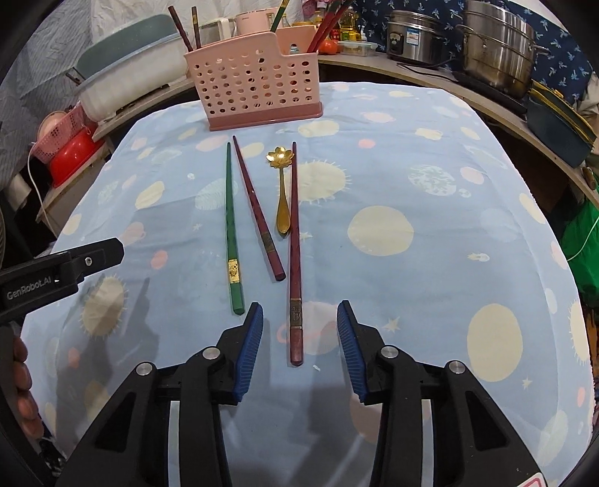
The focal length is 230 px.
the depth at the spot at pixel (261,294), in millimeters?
Approximately 150 mm.
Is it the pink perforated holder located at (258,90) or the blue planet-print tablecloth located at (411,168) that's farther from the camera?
Looks like the pink perforated holder.
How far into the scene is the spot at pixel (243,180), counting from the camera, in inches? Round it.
9 in, roughly.
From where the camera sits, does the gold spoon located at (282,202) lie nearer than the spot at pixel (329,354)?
No
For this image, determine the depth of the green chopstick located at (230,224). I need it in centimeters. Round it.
The depth is 19 cm.
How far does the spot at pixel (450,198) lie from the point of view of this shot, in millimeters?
It's 179 mm away.
